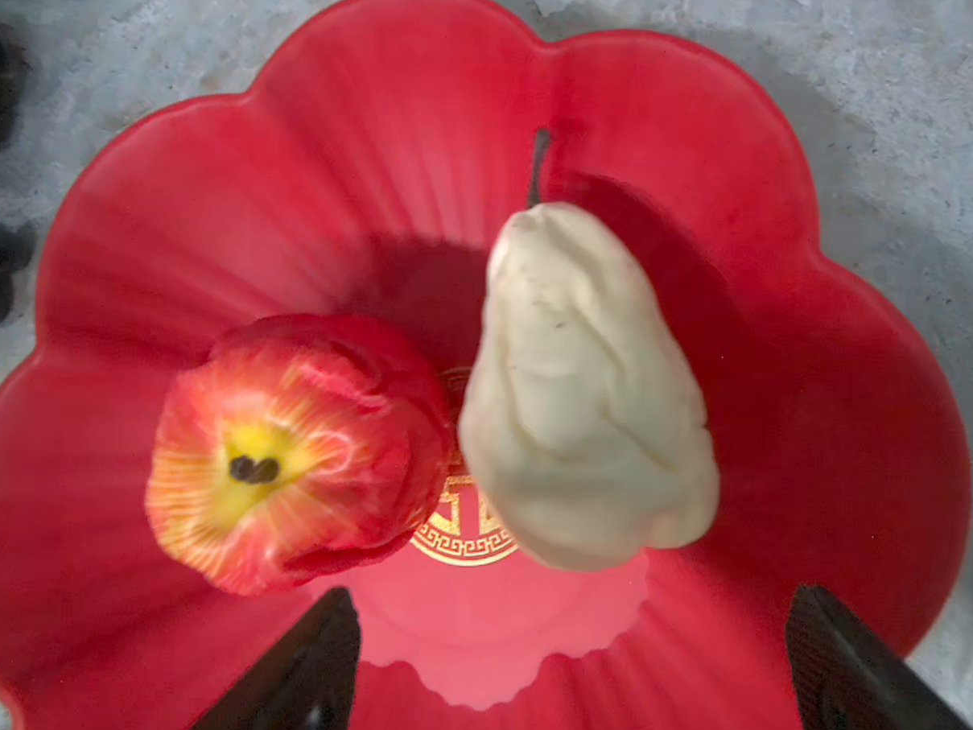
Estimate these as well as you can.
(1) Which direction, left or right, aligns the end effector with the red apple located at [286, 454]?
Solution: Confirmed: left.
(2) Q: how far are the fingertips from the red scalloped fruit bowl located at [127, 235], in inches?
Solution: Looks like 6.4 inches.
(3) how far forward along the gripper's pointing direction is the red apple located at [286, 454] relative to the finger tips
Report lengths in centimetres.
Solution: The red apple located at [286, 454]: 3.2 centimetres.
